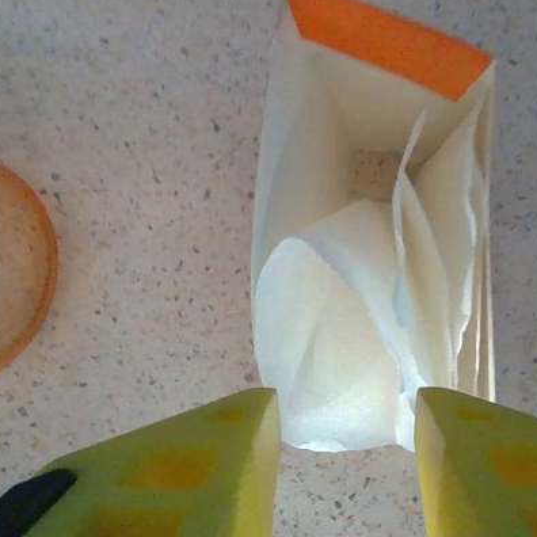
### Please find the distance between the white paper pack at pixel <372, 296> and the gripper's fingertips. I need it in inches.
1.6 inches from the fingertips.

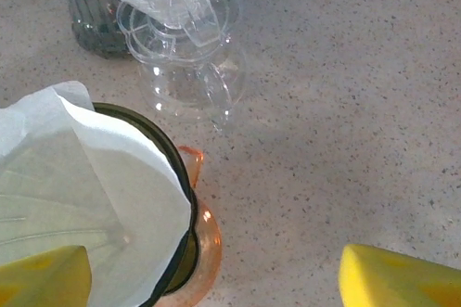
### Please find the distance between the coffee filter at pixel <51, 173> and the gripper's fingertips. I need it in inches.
5.0 inches from the fingertips.

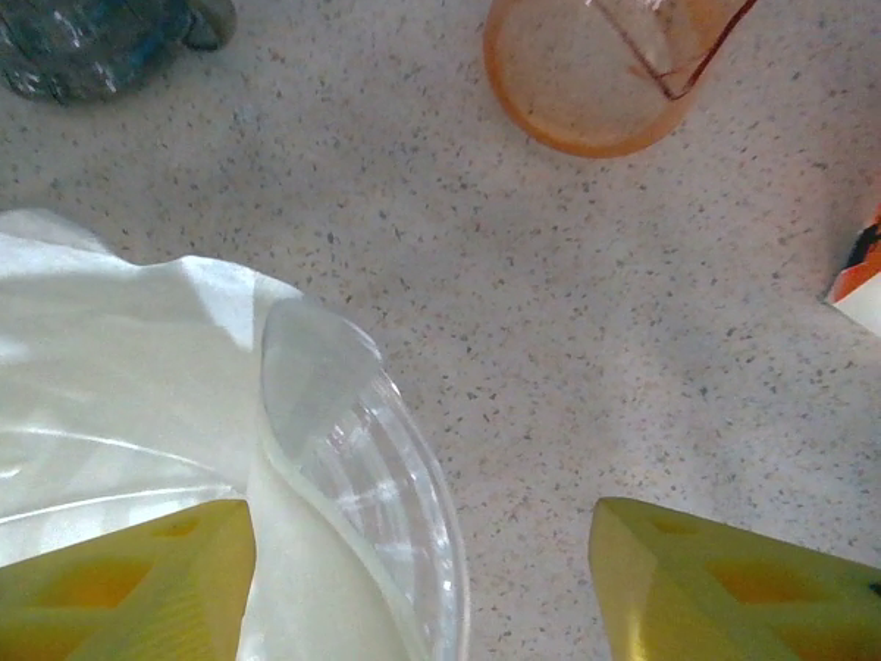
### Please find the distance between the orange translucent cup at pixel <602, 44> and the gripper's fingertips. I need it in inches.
10.6 inches from the fingertips.

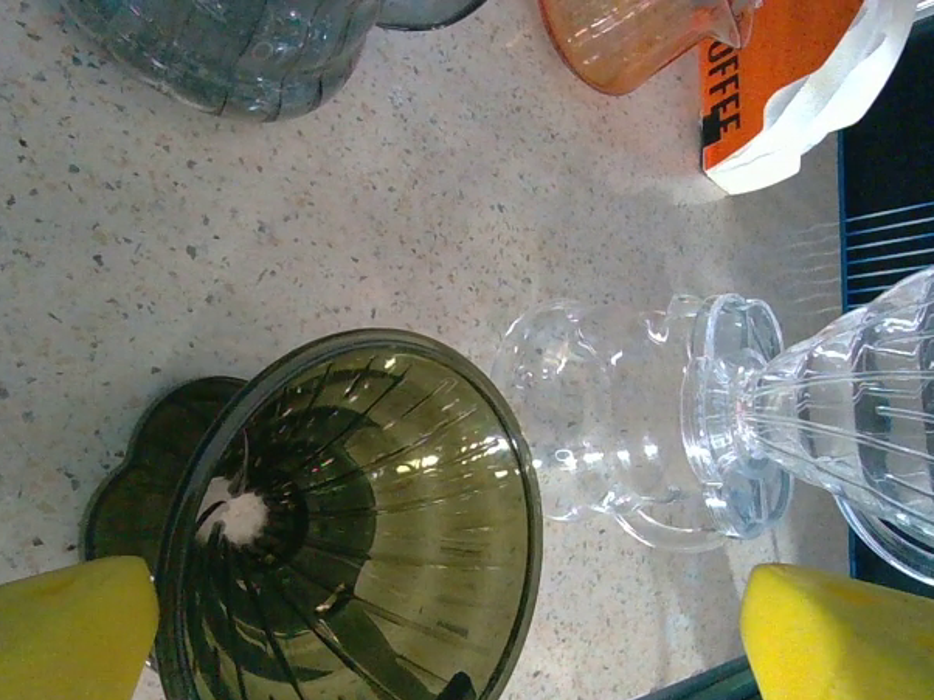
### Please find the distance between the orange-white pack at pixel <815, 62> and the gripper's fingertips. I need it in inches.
17.5 inches from the fingertips.

